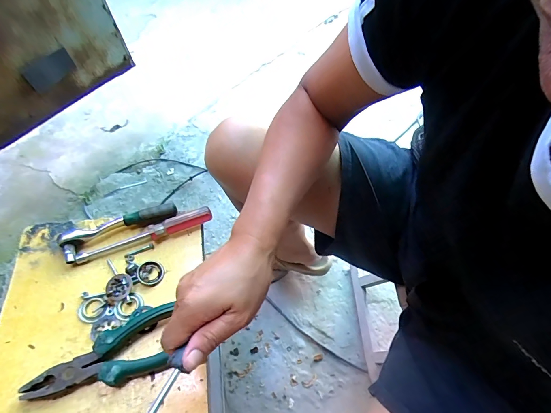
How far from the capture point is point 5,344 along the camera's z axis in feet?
1.15

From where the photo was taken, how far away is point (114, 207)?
0.96m

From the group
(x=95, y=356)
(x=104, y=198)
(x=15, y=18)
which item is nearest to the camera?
(x=95, y=356)

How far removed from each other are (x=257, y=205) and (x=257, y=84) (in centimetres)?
110.5

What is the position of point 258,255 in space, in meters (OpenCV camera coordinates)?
(-0.016, 0.047, 0.298)

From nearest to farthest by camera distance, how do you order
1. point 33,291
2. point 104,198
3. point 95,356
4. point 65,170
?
1. point 95,356
2. point 33,291
3. point 104,198
4. point 65,170

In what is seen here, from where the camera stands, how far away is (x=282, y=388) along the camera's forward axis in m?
0.71

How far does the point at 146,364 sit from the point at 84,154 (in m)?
0.98

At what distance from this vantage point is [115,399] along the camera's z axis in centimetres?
33.2

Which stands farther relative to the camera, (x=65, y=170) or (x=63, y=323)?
(x=65, y=170)

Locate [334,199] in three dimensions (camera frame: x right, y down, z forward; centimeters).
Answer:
(8.3, -1.0, 43.8)

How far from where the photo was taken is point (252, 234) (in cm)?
30.7

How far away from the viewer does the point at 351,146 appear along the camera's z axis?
44.8cm

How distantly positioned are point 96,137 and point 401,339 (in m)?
1.15

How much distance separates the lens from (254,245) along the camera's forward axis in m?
0.30

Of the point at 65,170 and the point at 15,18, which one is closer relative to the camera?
the point at 15,18

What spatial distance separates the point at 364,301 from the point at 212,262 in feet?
1.98

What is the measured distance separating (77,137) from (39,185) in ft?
0.71

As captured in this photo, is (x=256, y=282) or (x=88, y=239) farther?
(x=88, y=239)

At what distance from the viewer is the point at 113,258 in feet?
1.37

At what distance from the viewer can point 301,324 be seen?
78.8 cm

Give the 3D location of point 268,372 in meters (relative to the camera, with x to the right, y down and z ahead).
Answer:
(-0.016, 0.382, 0.724)

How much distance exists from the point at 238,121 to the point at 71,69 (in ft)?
1.91
